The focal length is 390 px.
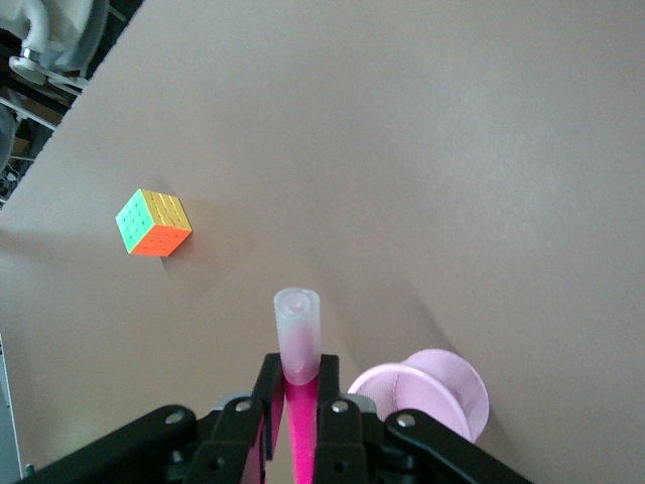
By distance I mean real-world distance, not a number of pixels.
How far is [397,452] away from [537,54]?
34.1 centimetres

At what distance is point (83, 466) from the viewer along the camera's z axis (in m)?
0.093

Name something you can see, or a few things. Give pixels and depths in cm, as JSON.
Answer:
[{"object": "colour cube", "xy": [154, 223], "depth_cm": 46.6}, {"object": "pink marker", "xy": [297, 334], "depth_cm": 13.9}]

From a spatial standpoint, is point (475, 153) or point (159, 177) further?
point (159, 177)

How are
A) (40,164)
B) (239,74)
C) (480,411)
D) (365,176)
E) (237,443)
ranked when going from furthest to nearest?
(40,164) → (239,74) → (365,176) → (480,411) → (237,443)

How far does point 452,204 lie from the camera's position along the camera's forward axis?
1.136ft

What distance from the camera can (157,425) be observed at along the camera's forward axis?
0.355 feet

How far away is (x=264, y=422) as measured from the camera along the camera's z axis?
12.4 centimetres

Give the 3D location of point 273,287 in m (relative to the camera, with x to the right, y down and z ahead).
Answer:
(-0.058, 0.047, 0.440)

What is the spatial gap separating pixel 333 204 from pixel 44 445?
66.8 cm

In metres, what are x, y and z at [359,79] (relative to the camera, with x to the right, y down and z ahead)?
(0.035, -0.174, 0.405)

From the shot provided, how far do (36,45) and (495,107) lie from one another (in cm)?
146.8

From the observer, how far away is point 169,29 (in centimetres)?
57.7

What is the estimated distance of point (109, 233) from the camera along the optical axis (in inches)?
24.20

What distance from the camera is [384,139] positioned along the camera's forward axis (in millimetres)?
385

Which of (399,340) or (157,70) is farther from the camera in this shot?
(157,70)

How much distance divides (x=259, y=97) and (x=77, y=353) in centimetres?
50.9

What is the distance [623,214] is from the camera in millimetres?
283
